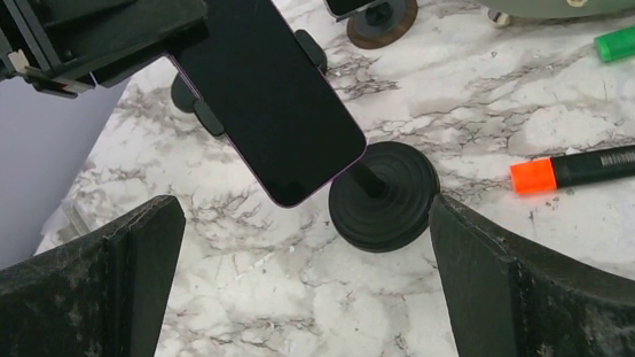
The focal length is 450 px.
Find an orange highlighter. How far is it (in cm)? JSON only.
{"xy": [550, 173], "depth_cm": 36.1}
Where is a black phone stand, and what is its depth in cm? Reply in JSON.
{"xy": [379, 201], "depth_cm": 43.2}
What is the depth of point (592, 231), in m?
0.34
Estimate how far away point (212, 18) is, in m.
0.27
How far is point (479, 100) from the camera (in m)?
0.44
